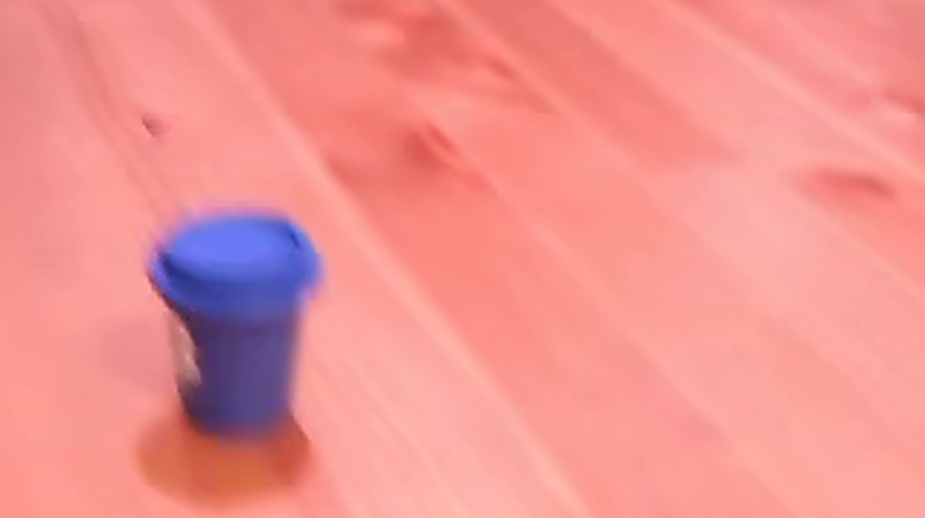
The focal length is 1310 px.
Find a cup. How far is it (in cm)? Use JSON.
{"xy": [239, 272], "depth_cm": 26.6}
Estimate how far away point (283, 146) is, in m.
0.413
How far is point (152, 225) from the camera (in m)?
0.366
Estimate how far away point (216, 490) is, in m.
0.275
